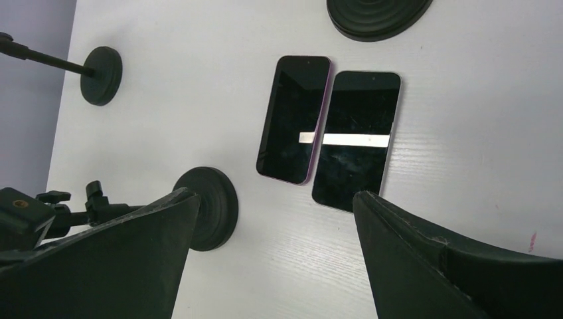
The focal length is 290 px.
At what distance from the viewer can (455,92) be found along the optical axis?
26.2 centimetres

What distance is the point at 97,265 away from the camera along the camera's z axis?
0.067m

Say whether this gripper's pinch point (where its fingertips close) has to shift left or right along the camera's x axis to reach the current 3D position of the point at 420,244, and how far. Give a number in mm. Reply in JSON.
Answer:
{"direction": "right", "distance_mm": 42}

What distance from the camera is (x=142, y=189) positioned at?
1.507 ft

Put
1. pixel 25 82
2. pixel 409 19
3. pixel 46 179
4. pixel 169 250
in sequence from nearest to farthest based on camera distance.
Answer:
pixel 169 250
pixel 409 19
pixel 25 82
pixel 46 179

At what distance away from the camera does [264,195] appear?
13.75 inches

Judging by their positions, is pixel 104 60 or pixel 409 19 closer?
pixel 409 19

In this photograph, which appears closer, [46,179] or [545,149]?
[545,149]

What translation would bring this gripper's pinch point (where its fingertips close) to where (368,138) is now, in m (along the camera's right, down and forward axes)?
(0.092, -0.038, 0.141)

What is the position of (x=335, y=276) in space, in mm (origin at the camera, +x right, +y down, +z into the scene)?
(59, 123, 299)

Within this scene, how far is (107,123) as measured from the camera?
52.2 centimetres

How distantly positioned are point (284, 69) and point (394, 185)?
0.597 feet

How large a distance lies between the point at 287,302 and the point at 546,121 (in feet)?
0.976

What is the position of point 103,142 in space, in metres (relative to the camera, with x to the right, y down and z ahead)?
(-0.325, -0.029, 0.525)

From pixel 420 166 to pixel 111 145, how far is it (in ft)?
1.639

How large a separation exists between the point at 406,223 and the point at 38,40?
0.827 metres

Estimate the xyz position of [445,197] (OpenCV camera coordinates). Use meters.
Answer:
(0.151, 0.036, 0.258)

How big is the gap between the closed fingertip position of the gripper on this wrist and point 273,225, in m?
0.200

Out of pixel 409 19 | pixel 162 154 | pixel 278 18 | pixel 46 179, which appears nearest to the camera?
pixel 409 19

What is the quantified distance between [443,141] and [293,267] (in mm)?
202

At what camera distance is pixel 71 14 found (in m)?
0.670

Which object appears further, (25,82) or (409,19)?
(25,82)

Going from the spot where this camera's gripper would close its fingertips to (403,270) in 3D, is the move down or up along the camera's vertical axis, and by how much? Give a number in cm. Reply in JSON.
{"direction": "down", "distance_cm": 1.7}

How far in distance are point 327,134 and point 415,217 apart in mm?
217

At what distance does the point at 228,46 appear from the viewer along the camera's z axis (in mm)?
400

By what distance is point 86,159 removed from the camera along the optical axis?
54.7 cm

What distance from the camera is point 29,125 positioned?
0.622 meters
